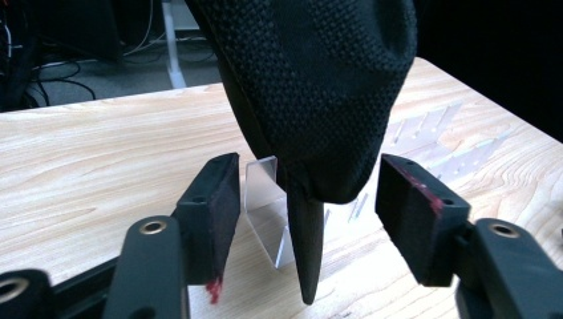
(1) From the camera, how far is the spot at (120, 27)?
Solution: About 161.3 centimeters
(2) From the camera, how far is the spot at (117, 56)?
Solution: About 135.0 centimeters
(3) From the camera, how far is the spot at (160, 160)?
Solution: About 31.3 centimeters
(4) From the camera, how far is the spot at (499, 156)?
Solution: About 40.3 centimeters
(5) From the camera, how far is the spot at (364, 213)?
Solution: About 26.0 centimeters
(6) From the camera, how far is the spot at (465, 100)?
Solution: About 50.6 centimeters
